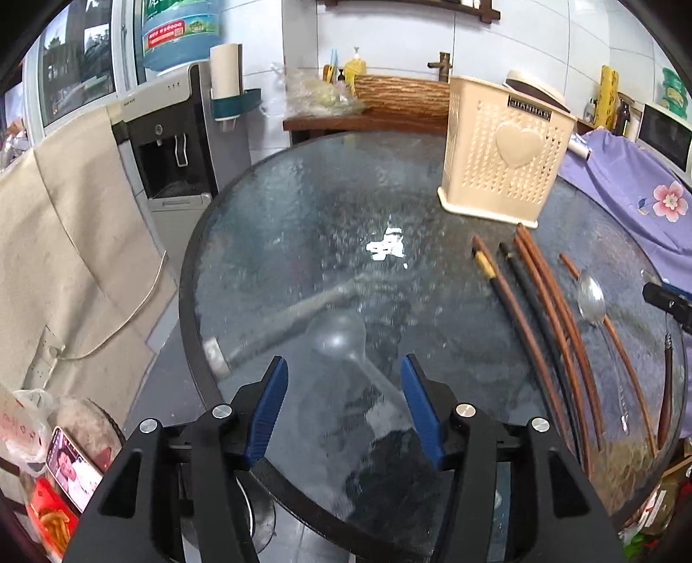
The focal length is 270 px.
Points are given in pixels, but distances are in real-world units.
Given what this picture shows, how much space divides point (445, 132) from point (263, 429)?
32.84 inches

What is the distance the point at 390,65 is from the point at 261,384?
127.5 cm

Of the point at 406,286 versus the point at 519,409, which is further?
the point at 406,286

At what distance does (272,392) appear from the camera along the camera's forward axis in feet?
0.30

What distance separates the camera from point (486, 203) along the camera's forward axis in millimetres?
263

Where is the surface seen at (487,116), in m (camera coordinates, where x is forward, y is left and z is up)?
(0.188, -0.137, 0.168)

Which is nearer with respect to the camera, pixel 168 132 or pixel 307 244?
pixel 307 244

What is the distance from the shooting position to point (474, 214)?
10.71 inches

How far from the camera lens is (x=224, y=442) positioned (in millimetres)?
62

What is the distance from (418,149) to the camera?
0.46m

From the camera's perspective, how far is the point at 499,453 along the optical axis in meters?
0.06

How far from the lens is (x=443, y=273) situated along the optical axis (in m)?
0.21

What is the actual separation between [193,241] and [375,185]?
23.2cm

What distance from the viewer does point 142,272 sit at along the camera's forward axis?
77.1 centimetres

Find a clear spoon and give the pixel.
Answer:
(346, 341)

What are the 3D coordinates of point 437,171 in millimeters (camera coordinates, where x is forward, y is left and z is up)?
(372, -146, 189)

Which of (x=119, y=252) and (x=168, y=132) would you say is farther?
(x=119, y=252)

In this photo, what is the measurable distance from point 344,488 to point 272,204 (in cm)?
28.9
